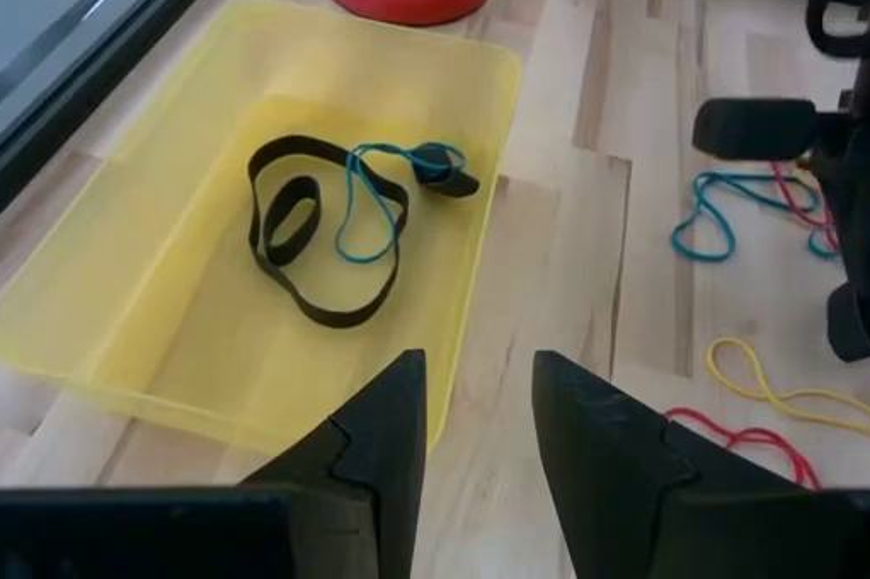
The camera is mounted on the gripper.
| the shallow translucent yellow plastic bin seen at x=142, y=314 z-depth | 29 centimetres |
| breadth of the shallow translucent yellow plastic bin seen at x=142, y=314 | 20 centimetres |
